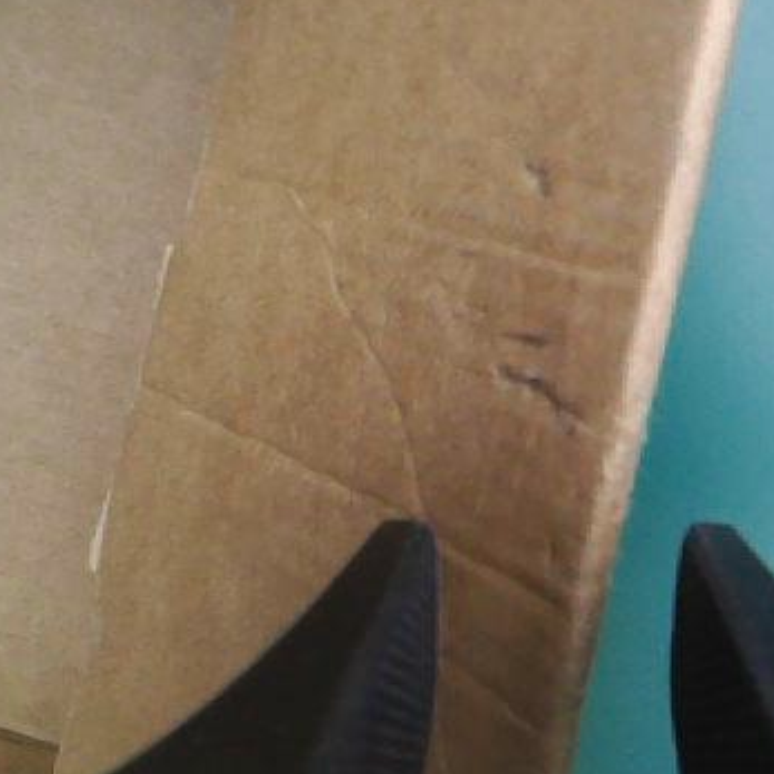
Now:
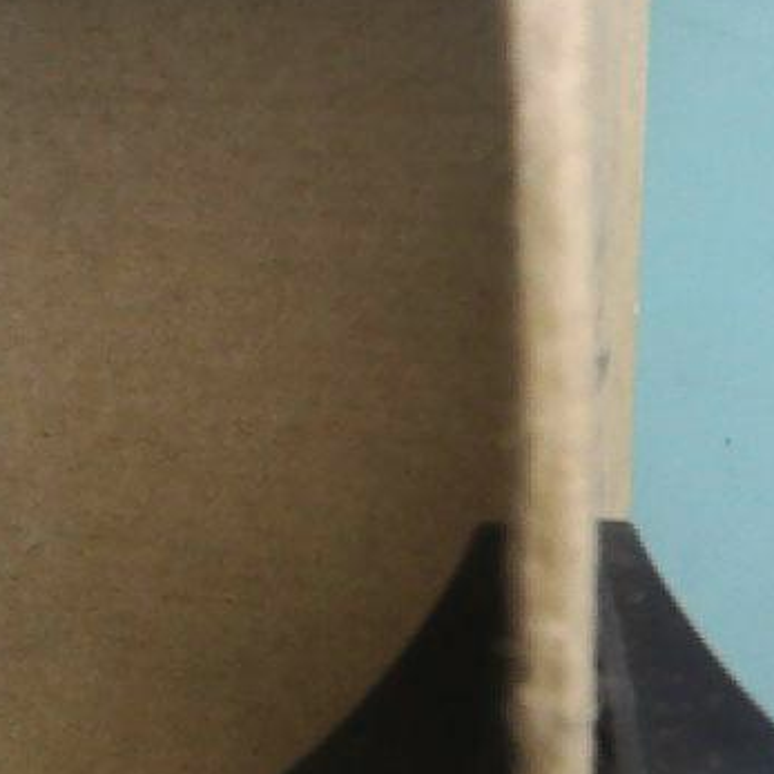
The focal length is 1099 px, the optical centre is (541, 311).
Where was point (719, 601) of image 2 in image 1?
out of view
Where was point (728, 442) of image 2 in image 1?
out of view
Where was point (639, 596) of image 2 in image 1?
on the gripper
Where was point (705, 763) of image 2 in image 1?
on the gripper
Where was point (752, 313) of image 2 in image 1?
out of view
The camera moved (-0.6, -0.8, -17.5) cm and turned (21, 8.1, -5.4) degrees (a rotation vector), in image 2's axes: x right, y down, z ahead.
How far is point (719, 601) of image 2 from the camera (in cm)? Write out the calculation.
In image 1: out of view, so can't triangulate
Depth ≈ 39.5 cm
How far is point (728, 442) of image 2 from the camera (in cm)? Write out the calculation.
In image 1: out of view, so can't triangulate
Depth ≈ 41.2 cm
